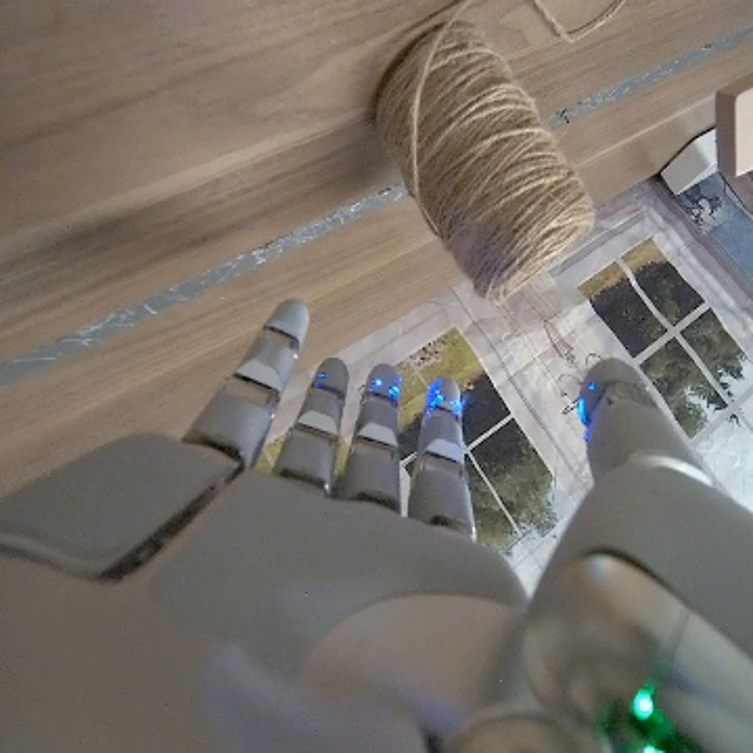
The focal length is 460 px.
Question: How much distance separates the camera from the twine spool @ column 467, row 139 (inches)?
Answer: 7.9in

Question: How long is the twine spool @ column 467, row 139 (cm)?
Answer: 10.8cm

